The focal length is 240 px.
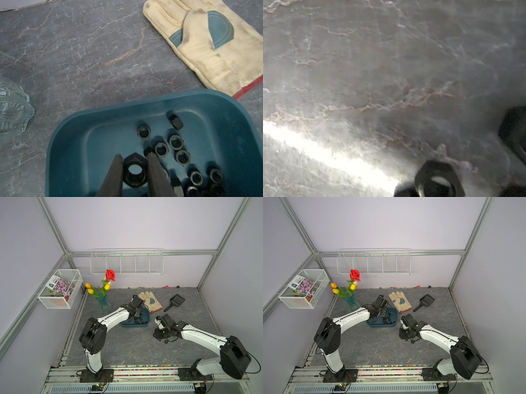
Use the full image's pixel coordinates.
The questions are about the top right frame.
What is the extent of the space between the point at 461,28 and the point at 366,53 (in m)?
0.05

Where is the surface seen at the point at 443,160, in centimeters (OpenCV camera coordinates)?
(2.3, 3.0, 14.5)

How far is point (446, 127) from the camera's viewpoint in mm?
143

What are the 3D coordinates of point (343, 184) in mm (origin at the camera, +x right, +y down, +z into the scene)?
(-32, 50, 151)

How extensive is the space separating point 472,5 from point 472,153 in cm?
6.9

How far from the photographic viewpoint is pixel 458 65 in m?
0.14

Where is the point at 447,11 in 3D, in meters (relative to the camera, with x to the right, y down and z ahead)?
(0.024, -0.040, 0.134)

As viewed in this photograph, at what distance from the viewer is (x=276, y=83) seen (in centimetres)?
14.3

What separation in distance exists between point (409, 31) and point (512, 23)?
0.04 m

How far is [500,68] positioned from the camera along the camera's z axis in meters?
0.14

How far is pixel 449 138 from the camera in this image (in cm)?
14.4

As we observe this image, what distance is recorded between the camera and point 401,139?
14.5 centimetres

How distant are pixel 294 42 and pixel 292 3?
2.2 cm

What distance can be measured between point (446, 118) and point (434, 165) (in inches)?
0.94

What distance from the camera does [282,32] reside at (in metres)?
0.14

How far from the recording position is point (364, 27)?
5.37 inches

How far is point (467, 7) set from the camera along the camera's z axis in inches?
5.26

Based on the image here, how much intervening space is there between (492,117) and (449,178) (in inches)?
1.37
